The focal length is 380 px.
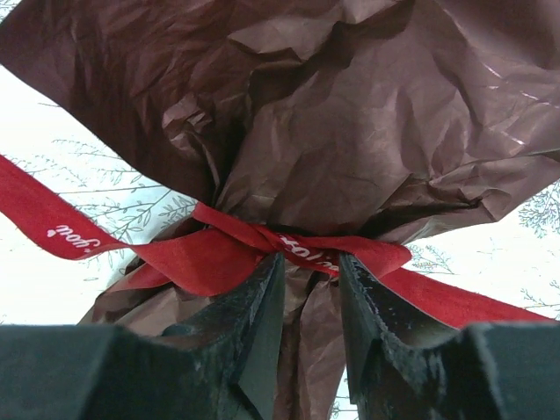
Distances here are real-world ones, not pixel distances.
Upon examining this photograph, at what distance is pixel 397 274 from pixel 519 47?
4.91 inches

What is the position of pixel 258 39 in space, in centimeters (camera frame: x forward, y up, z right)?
(14.5, 6.5, -0.8)

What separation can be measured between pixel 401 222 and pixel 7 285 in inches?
8.15

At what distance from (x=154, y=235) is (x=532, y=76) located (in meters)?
0.188

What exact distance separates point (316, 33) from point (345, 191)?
2.36 inches

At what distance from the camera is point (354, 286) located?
4.05 inches

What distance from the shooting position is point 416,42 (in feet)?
0.426

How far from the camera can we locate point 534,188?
0.526ft

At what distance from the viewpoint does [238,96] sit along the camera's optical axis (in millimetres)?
154

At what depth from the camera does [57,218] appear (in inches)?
8.24

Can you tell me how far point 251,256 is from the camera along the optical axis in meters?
0.154

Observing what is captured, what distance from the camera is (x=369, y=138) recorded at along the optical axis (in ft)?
0.451

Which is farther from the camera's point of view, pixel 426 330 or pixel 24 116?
pixel 24 116

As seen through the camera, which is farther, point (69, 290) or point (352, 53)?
point (69, 290)

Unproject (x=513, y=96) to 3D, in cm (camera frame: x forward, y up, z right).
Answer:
(12.9, 4.1, 8.4)

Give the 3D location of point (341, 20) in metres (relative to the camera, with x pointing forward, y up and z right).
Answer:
(0.139, 0.070, 0.023)

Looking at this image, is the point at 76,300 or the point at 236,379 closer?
the point at 236,379

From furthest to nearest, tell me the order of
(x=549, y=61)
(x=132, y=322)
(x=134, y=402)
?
1. (x=132, y=322)
2. (x=549, y=61)
3. (x=134, y=402)

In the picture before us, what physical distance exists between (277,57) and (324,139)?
0.122 feet

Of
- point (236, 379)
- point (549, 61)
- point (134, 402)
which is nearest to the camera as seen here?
point (134, 402)

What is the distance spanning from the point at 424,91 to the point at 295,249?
0.077 metres

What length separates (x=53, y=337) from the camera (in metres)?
0.035

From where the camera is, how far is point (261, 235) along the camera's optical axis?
15.2cm
